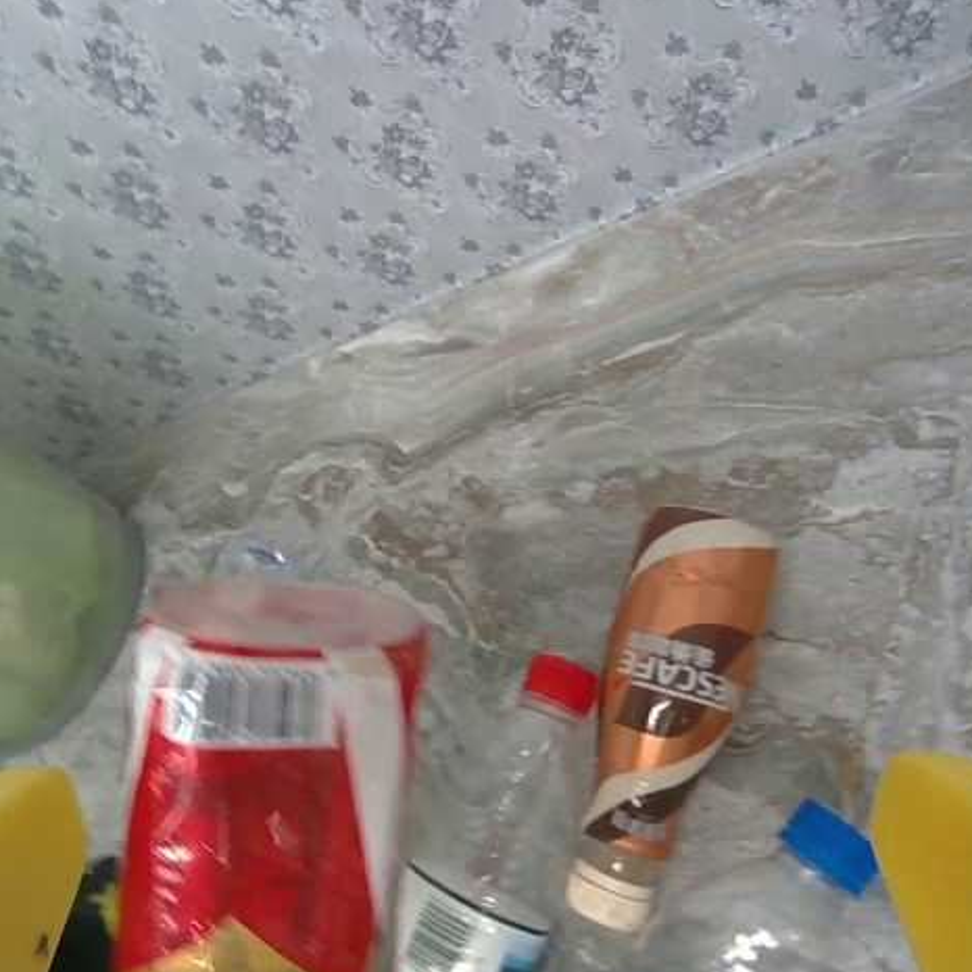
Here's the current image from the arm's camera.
Query: To find the brown Nescafe bottle at (689, 620) in a copy of this photo rotated 180 degrees, should you look on the right or left?
Result: left
Query: Which way should a virtual pan shift the view, left or right, so that the brown Nescafe bottle at (689, 620) drifts toward the edge?
Result: left
